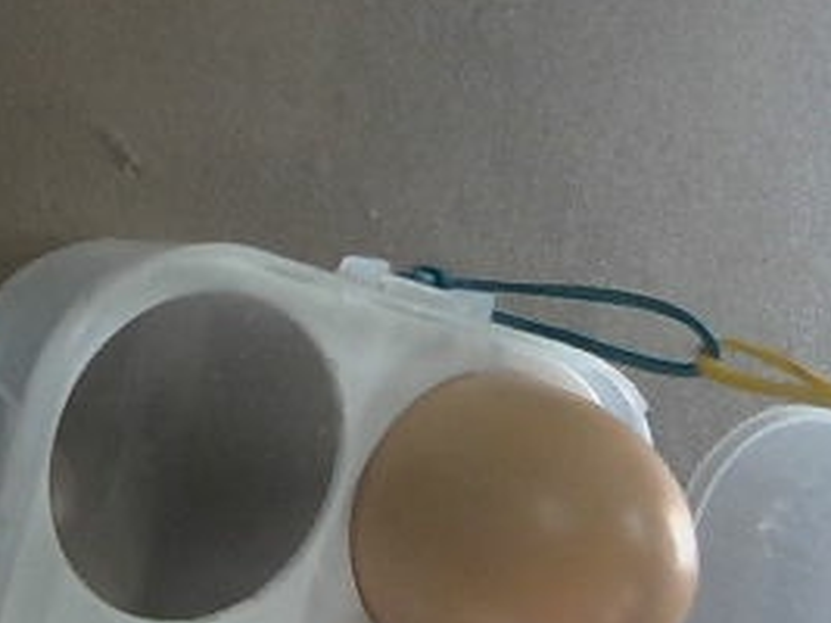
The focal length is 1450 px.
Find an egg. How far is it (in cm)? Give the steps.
Pixel: (518, 524)
Edges: (357, 499), (694, 558)
Size in pixels = sqrt((694 - 357)**2 + (558 - 499)**2) = 342 px
Physical size ~ 4.5 cm
Depth = focal length * physical size / size in pixels = 1450 * 4.5 / 342 = 19.1 cm
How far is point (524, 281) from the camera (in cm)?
25.3
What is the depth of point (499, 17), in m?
0.247
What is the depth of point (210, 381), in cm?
21.5
